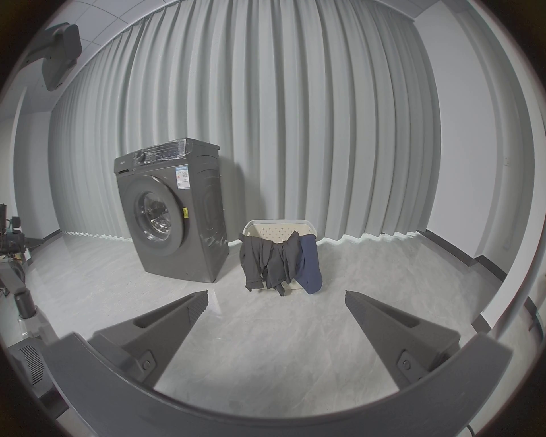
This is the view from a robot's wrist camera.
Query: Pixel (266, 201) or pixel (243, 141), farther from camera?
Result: pixel (266, 201)
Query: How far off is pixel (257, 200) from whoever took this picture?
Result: roughly 1247 millimetres
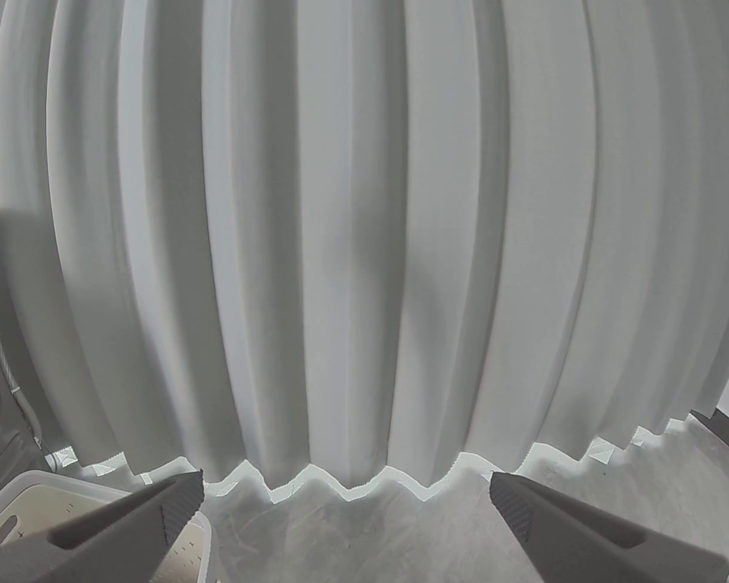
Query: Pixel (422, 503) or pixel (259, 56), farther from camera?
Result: pixel (422, 503)
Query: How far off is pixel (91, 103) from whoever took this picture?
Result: roughly 448 millimetres
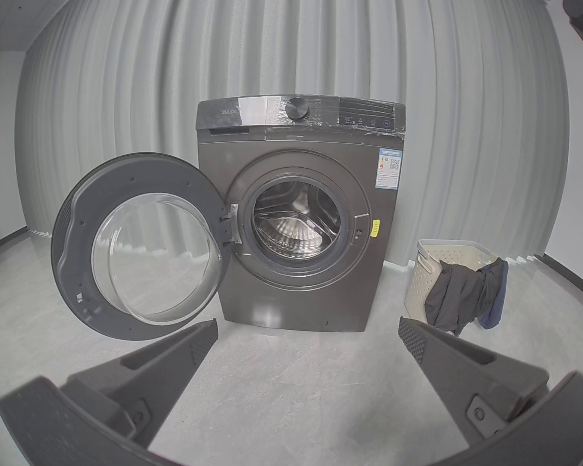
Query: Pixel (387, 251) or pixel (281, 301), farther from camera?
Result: pixel (387, 251)
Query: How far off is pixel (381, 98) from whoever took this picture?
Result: roughly 833 millimetres
